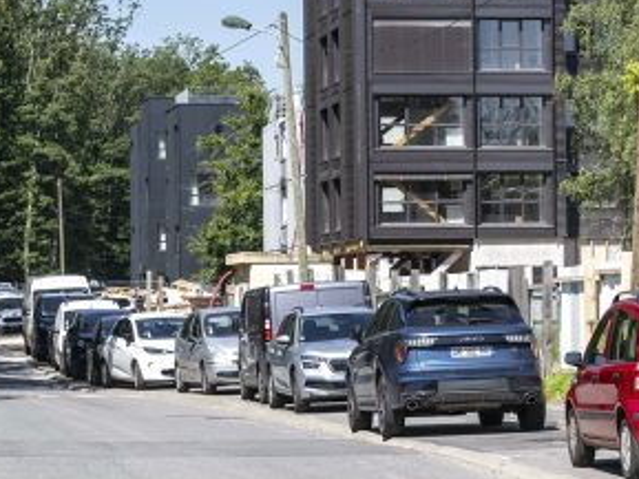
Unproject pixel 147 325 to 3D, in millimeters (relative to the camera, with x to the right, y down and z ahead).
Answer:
(-3816, 1910, 52811)

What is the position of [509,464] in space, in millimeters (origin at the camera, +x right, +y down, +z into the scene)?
(1857, 2203, 23120)

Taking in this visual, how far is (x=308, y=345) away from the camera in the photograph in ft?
123

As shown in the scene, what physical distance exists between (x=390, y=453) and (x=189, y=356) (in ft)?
73.7

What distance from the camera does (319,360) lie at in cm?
3708

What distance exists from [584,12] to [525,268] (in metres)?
28.7

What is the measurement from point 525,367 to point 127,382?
27772mm

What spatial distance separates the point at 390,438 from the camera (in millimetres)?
29241

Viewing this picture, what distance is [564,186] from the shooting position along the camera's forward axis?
75633 mm

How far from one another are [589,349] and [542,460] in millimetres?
2099

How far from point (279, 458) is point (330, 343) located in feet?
38.7

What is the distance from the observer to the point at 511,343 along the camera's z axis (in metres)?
29.0

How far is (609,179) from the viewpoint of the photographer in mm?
72515

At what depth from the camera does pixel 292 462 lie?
25.0 meters

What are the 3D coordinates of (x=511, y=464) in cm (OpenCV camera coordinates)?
(187, 220, 2307)

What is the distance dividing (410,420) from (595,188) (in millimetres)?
40584

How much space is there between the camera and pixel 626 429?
2077 centimetres

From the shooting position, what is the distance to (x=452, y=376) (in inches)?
1132
